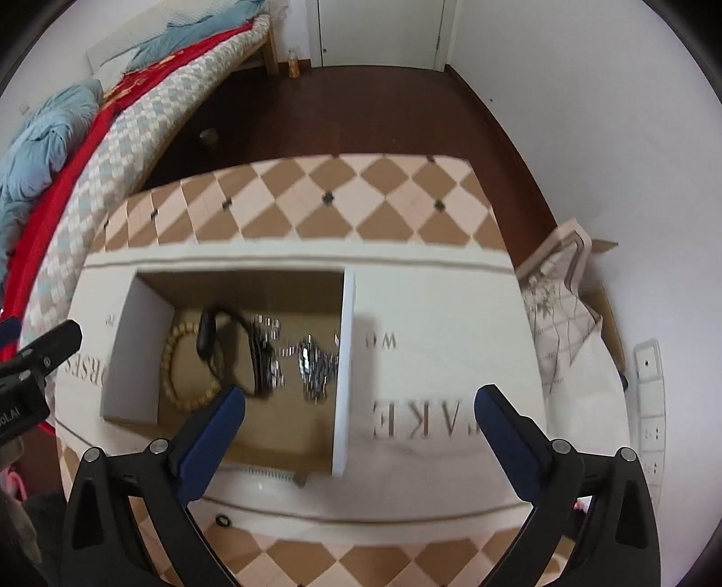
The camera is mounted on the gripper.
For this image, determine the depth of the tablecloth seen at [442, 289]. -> 0.241 meters
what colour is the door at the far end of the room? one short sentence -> The door is white.
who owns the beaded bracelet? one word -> Unknown
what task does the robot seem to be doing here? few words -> Possibly sorting small items in a box
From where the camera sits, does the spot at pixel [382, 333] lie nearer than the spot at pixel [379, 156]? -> Yes
